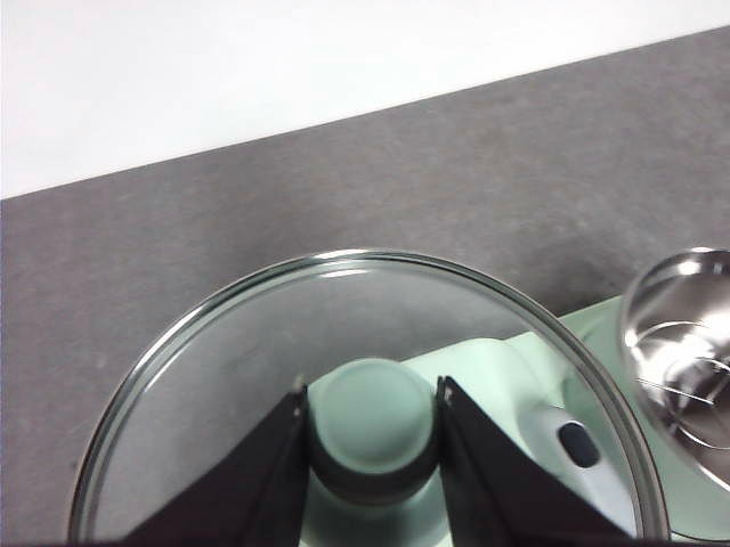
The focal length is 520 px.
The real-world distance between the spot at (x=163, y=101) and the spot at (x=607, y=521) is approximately 501 mm.
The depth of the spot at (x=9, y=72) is 402 mm.
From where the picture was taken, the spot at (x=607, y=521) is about 70 mm away.
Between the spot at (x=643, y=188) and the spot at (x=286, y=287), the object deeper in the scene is the spot at (x=643, y=188).
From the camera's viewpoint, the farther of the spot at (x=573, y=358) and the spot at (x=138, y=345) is the spot at (x=138, y=345).
